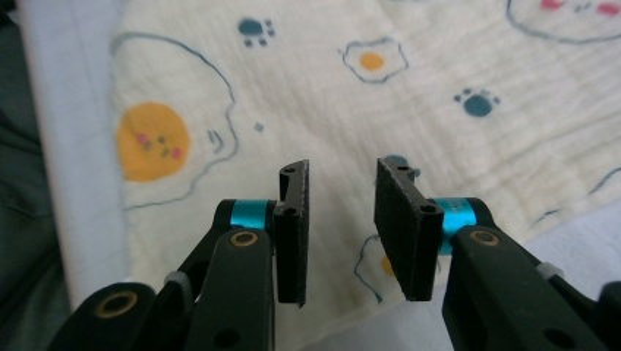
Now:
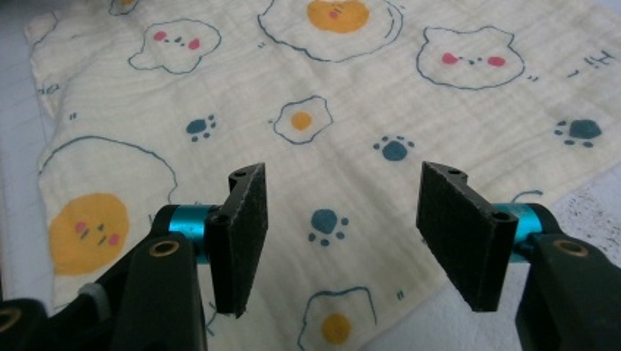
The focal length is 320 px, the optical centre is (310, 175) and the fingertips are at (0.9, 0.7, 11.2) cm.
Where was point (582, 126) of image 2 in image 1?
out of view
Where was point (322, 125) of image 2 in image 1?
[396, 68]
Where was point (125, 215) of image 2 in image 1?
[184, 130]
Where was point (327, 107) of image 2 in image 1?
[401, 50]
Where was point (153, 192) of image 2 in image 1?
[209, 107]
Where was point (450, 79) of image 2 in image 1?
[548, 29]
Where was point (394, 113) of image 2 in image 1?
[478, 64]
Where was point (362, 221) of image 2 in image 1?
[435, 175]
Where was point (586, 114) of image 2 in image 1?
out of view
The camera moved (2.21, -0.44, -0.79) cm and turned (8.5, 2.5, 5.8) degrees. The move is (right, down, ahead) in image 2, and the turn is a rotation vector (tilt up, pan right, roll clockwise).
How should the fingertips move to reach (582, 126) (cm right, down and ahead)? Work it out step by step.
Match in image 1: out of view, so can't triangulate
Estimated depth ≈ 14.2 cm
Right of the camera = (x - centre x) * depth / focal length = (582 - 310) * 14.2 / 320 = 12.1 cm
Down from the camera = (y - centre y) * depth / focal length = (126 - 175) * 14.2 / 320 = -2.2 cm
From the fingertips = (right, down, depth) - fingertips = (12.1, -2.2, 14.2) - (0.9, 0.7, 11.2) = (11.2, -2.9, 3.0) cm
If I closed now, would that point be between the fingertips? no
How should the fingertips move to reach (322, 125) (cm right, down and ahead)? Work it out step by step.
Match in image 1: (396, 68)
Lens distortion: small
Without the rotation = (396, 68) rotated by (-8.5, -2.5, -5.8) degrees = (370, 112)
Disparity in x = 370 - 322 = 48 px
Pixels from centre = 370 - 310 = 60 px
Depth = (focal length * move right - pixels from centre * move ahead) / disparity = (320 * 2.21 - 60 * (-0.79)) / 48 = (707.2 - (-47.4)) / 48 = 754.6 / 48 = 15.7 cm
Right of the camera = (x - centre x) * depth / focal length = (322 - 310) * 15.7 / 320 = 0.6 cm
Down from the camera = (y - centre y) * depth / focal length = (125 - 175) * 15.7 / 320 = -2.5 cm
From the fingertips = (right, down, depth) - fingertips = (0.6, -2.5, 15.7) - (0.9, 0.7, 11.2) = (-0.3, -3.2, 4.5) cm
If I closed now, would that point be between the fingertips? no
